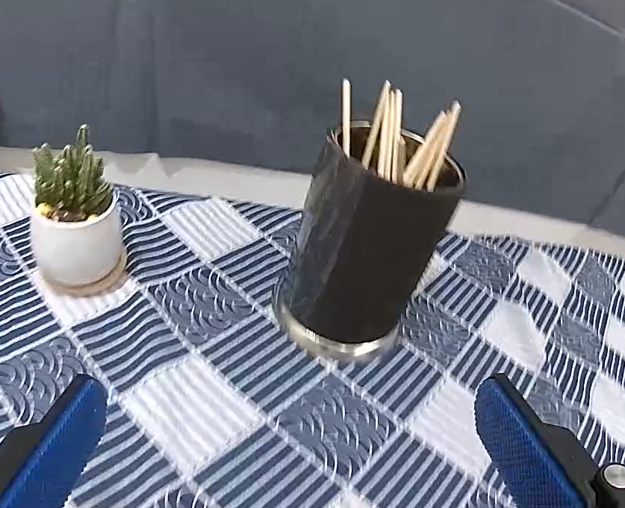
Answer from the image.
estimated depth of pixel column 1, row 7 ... 37.1 cm.
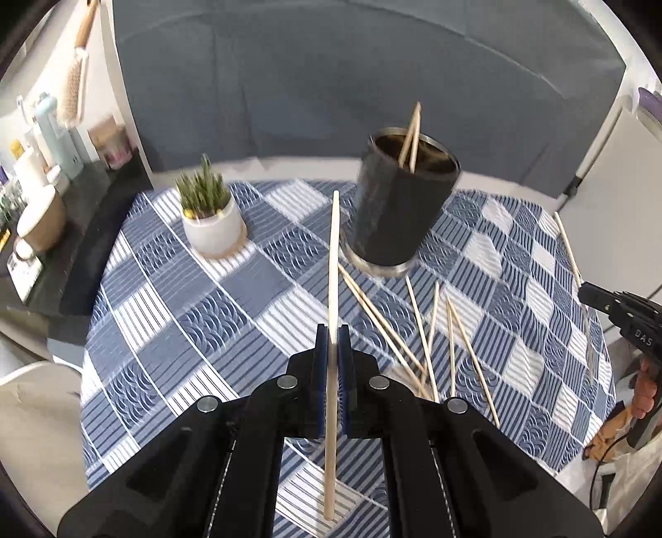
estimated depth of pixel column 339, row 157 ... 47.3 cm.
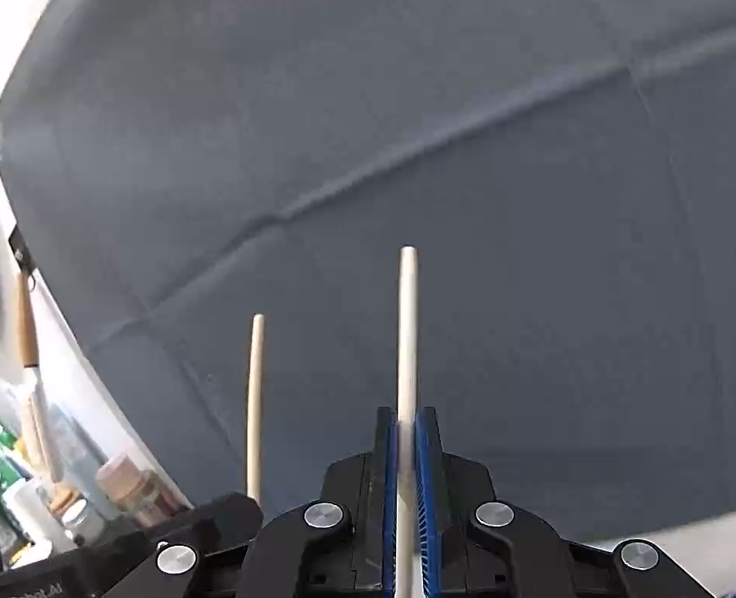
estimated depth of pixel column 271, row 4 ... 22.7 cm.
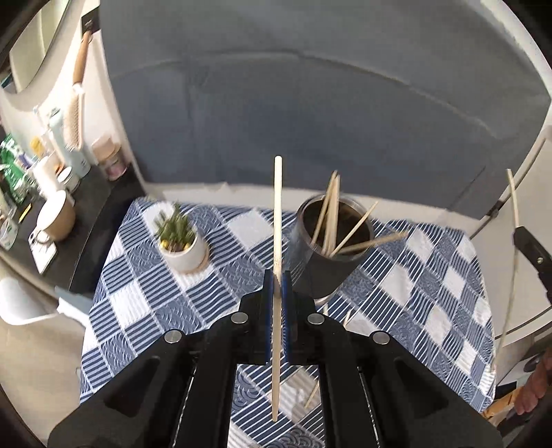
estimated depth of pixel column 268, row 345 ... 6.8 cm.
